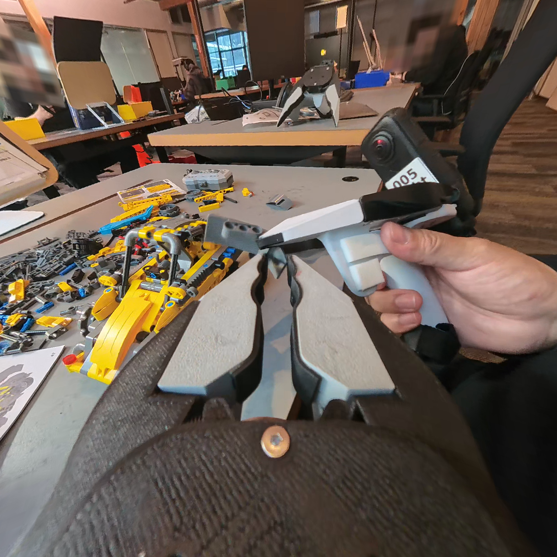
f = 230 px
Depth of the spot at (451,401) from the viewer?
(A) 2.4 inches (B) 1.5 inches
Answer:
(A)
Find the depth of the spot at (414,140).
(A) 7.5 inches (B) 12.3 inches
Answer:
(A)
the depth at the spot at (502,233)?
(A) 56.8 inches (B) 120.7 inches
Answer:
(A)
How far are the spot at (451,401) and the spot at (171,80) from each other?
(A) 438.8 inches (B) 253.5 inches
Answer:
(B)
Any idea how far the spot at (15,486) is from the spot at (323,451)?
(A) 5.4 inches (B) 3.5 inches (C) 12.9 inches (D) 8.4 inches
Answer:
(D)
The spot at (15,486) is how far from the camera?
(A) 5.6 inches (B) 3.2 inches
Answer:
(A)
